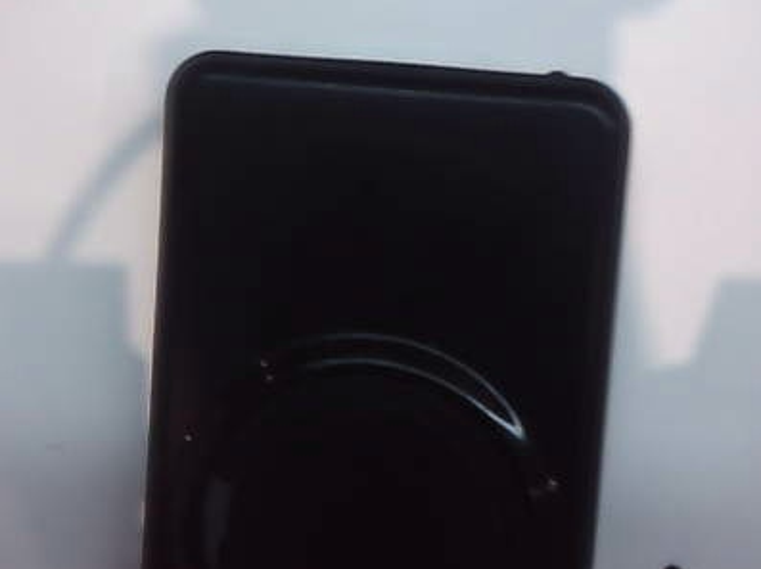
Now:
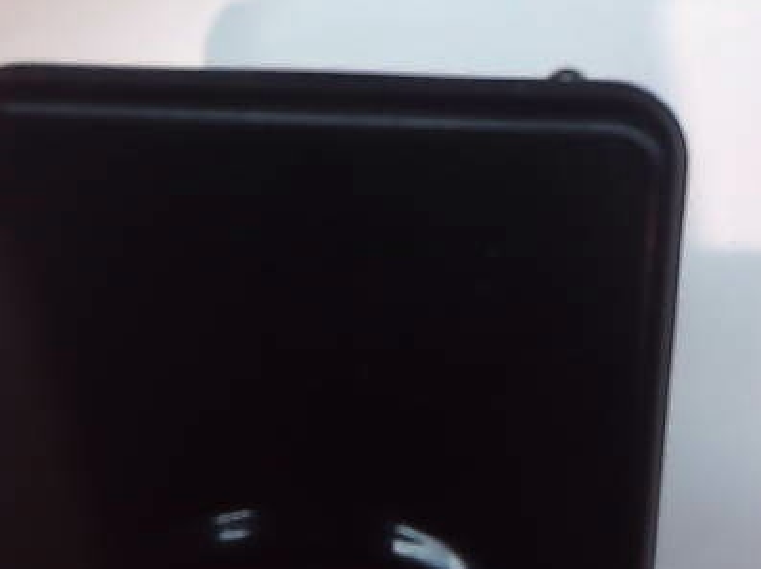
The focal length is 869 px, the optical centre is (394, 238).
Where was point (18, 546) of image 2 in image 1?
moved
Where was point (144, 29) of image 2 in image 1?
out of view
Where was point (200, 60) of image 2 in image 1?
out of view
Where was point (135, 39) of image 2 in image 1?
out of view
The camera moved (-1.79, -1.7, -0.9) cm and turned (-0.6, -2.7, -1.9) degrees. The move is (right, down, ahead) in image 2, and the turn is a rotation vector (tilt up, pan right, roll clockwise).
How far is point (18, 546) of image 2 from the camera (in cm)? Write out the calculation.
In image 1: it moved, so can't triangulate
Estimated depth ≈ 8.6 cm
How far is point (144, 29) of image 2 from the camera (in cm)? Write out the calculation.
In image 1: out of view, so can't triangulate
Estimated depth ≈ 15.8 cm
